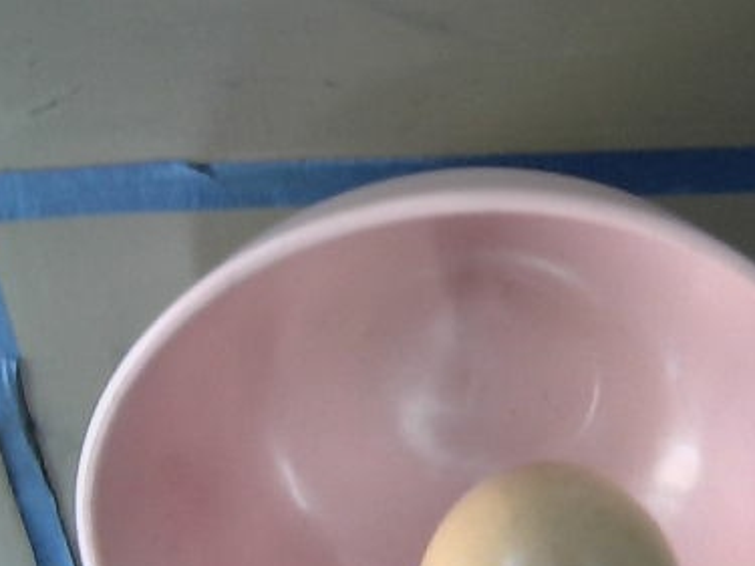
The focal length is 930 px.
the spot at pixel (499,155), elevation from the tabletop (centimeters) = 0.0
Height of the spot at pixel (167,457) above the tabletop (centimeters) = 3.7
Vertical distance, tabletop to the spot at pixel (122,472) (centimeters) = 4.8
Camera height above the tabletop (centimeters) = 17.3
